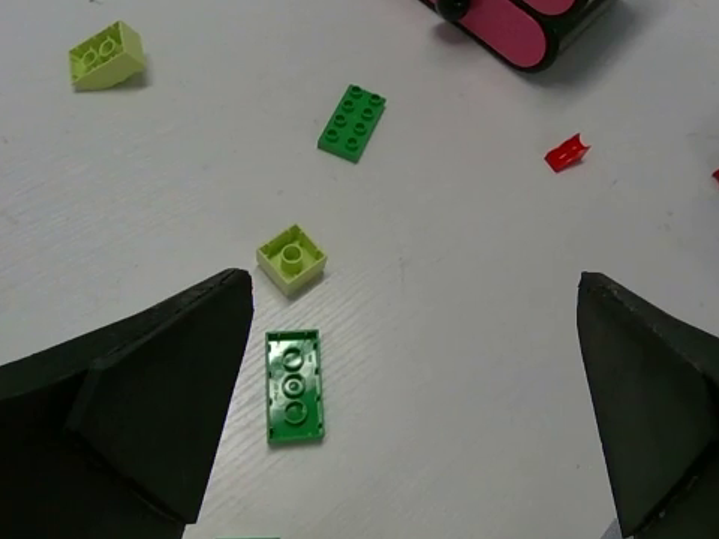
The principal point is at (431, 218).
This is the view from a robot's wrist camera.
Please state where the small green square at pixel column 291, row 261 is relative to the camera as three numbers (x, y, z) in inches, using axes x right, y down, z forward. -3.5, 1.1, 14.5
